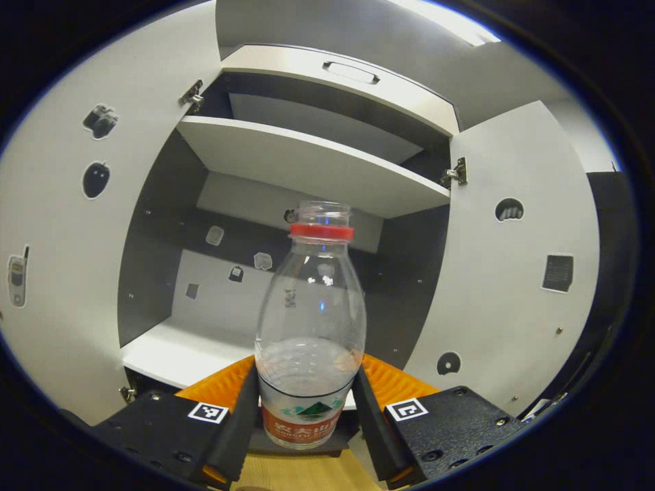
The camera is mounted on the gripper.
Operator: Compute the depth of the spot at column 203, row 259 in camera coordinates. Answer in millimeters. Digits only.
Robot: 469
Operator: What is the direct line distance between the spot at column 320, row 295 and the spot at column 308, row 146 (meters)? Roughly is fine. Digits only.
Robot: 0.27
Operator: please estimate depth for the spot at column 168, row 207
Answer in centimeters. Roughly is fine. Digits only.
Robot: 32
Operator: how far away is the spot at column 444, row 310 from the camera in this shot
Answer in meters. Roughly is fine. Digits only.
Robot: 0.28
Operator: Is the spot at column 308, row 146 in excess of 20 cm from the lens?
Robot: Yes.
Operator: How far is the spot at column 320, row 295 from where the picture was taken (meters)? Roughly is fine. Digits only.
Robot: 0.09
